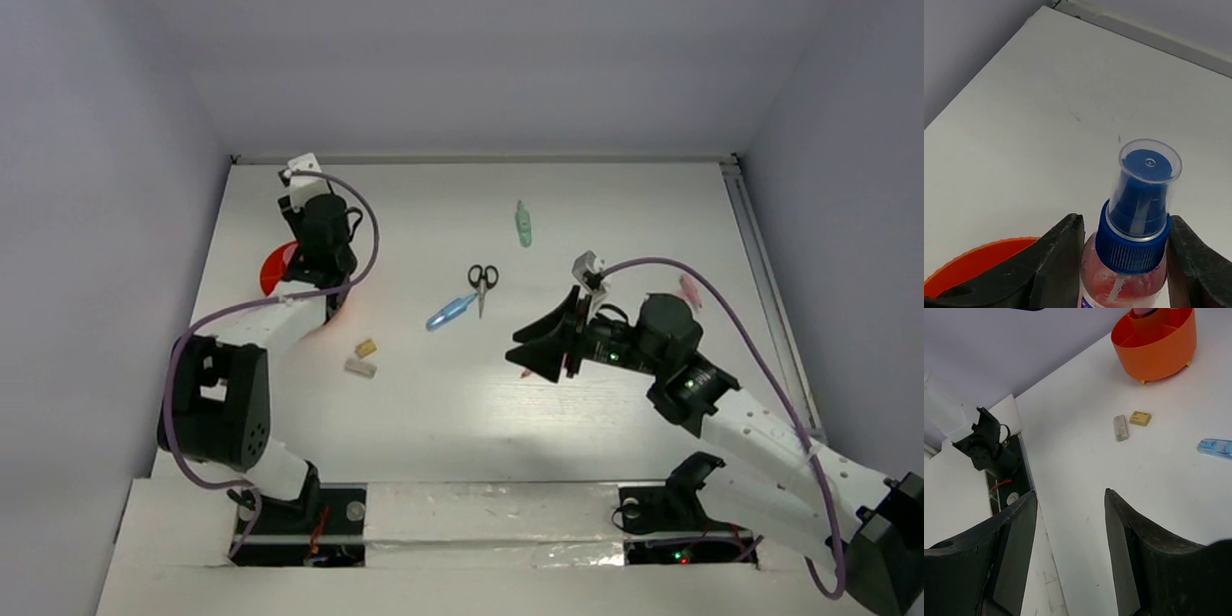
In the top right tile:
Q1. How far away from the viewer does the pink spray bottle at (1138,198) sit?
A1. 10.8 cm

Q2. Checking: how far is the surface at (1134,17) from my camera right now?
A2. 46.7 cm

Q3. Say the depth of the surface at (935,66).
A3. 41.3 cm

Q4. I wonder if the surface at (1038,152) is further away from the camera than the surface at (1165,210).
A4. yes

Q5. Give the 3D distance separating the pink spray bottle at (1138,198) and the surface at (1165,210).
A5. 1.2 cm

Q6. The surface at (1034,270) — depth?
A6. 9.0 cm

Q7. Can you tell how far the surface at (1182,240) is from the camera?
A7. 10.6 cm

